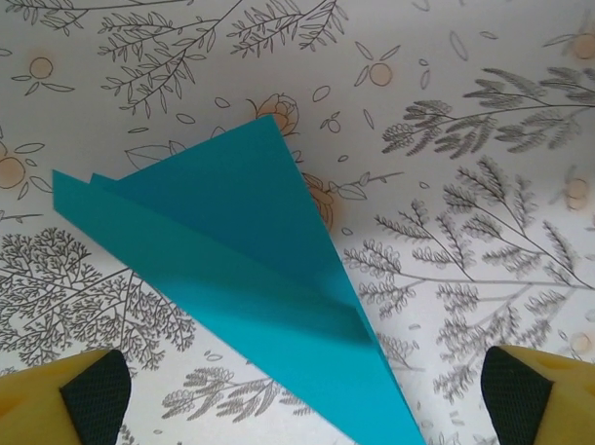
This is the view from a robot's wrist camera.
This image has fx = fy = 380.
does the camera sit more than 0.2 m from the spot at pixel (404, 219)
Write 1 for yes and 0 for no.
0

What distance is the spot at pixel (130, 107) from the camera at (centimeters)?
15 cm

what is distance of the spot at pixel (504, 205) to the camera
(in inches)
6 in

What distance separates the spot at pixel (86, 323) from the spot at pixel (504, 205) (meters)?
0.18 m

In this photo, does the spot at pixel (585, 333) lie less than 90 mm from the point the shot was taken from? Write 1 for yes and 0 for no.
0

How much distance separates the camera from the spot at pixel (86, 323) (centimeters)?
15 cm

